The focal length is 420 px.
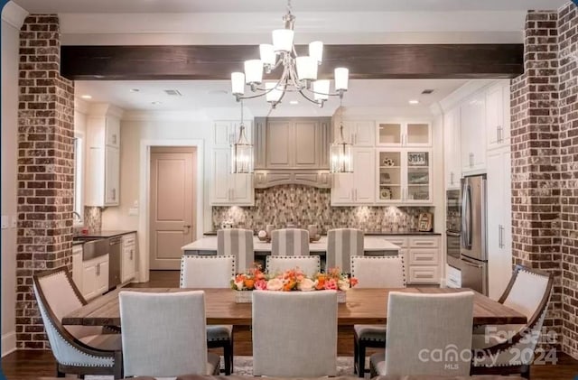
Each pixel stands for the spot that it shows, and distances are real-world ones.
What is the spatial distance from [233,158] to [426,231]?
11.5 ft

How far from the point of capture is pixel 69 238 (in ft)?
13.0

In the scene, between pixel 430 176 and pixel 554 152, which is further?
pixel 430 176

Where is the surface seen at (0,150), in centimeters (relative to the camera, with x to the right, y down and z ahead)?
(-244, -34, 354)

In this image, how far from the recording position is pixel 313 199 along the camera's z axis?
7.13m

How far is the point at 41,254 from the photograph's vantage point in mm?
3727

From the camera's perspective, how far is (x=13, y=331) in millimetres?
3678

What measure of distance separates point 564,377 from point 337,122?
459 centimetres

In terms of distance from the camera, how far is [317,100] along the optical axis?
11.1 feet

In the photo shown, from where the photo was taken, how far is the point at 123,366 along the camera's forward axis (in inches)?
92.6

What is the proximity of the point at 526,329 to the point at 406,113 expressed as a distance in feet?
16.1

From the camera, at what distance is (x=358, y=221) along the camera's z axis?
23.2ft

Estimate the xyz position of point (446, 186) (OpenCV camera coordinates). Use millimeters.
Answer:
(2424, -56, 6449)

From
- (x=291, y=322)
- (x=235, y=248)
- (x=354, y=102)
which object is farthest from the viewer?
(x=354, y=102)

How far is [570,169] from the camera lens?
3.55 metres

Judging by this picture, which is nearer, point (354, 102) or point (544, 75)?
point (544, 75)

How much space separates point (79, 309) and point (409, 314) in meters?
1.90

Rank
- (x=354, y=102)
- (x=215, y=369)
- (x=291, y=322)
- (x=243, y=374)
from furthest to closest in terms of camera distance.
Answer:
(x=354, y=102) → (x=243, y=374) → (x=215, y=369) → (x=291, y=322)

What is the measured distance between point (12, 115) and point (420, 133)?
18.3 ft

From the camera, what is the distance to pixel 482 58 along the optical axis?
3811 millimetres

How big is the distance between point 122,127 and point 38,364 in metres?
4.47

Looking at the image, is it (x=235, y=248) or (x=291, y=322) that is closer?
(x=291, y=322)

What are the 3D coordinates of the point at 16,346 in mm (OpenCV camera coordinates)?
(-2404, 1379, 3701)
